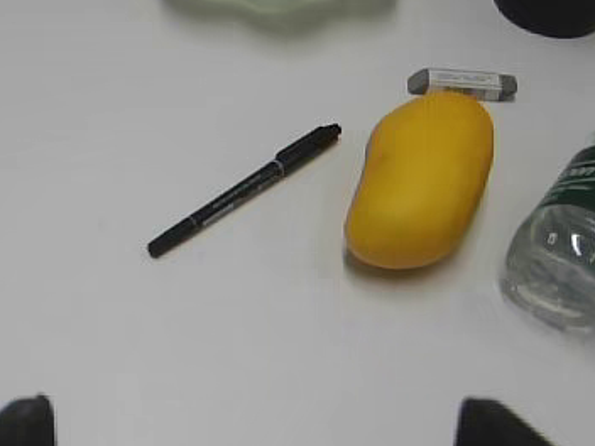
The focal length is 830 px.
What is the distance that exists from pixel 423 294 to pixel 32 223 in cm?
20.9

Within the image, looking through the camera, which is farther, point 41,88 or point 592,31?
point 592,31

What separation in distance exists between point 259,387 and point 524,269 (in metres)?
0.144

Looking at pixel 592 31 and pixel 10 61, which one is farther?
pixel 592 31

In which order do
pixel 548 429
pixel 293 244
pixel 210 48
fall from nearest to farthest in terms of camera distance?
pixel 548 429 < pixel 293 244 < pixel 210 48

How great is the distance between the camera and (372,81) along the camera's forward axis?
1.752 ft

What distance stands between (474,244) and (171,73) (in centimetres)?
21.3

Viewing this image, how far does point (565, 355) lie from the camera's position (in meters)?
0.421

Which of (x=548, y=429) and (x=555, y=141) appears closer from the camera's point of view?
(x=548, y=429)

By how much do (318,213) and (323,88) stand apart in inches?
4.01

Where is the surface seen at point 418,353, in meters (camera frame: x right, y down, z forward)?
(0.059, 0.064, 0.411)

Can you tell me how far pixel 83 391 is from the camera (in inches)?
14.89

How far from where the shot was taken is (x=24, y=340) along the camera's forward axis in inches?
15.38

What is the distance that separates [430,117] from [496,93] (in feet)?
0.347

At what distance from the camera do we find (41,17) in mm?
542

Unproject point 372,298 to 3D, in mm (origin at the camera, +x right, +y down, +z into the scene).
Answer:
(38, 39, 429)

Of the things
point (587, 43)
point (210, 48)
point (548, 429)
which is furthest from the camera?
point (587, 43)

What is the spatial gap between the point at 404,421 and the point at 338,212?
12.6 cm

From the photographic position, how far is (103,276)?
419mm

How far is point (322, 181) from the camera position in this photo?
18.73 inches

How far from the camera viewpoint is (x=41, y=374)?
0.381 metres

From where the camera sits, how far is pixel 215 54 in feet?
1.756

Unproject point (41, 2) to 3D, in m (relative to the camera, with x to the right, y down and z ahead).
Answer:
(-0.172, -0.148, 0.552)
